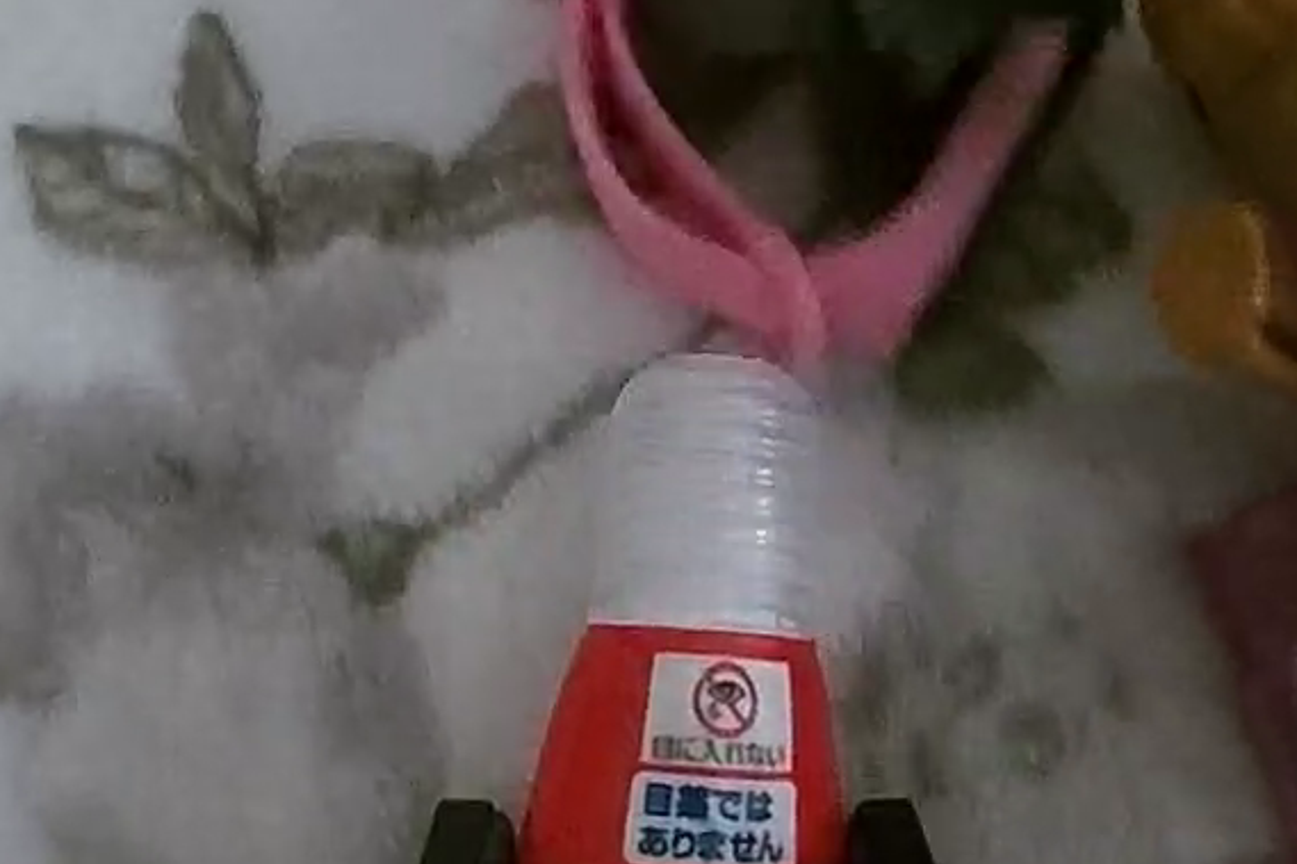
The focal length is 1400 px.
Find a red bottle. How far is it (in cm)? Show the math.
Pixel: (684, 808)
Opposite edges: (530, 795), (842, 812)
Apparent size = √((842 − 530)² + (812 − 795)²) = 312 px
Actual size ≈ 2.4 cm
Distance from the camera = focal length × actual size ÷ apparent size = 1400 × 2.4 ÷ 312 = 10.8 cm
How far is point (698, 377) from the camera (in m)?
0.118
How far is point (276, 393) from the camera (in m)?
0.125
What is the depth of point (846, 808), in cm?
11.7
